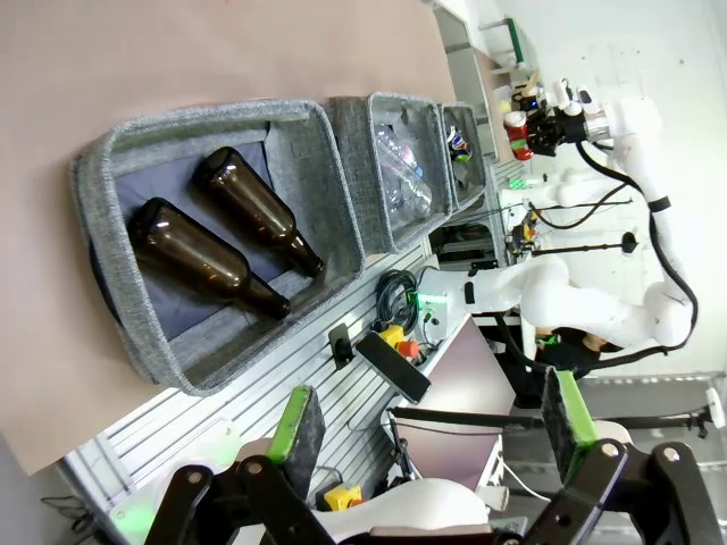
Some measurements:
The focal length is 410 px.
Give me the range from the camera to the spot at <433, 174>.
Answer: 0.761 m, roughly.
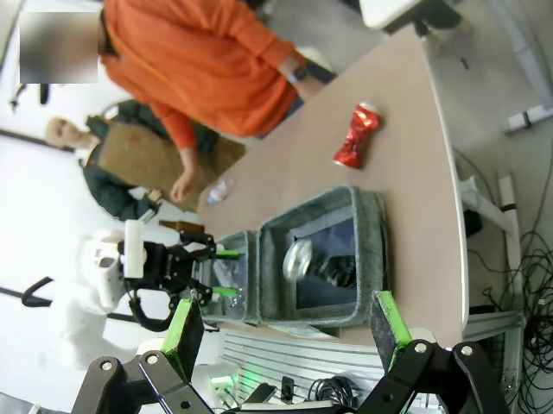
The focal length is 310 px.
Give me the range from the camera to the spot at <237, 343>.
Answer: 1.136 m, roughly.
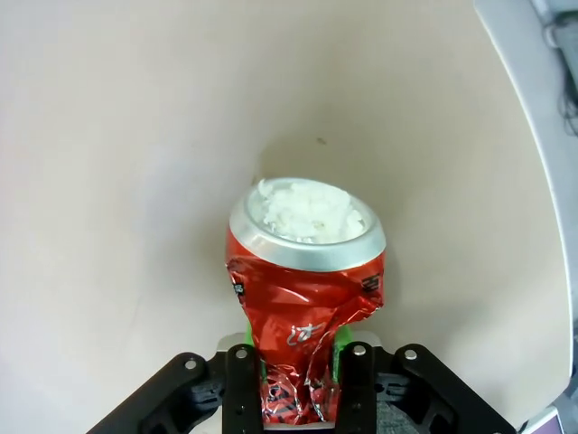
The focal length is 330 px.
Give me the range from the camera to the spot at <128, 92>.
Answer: 0.119 m, roughly.
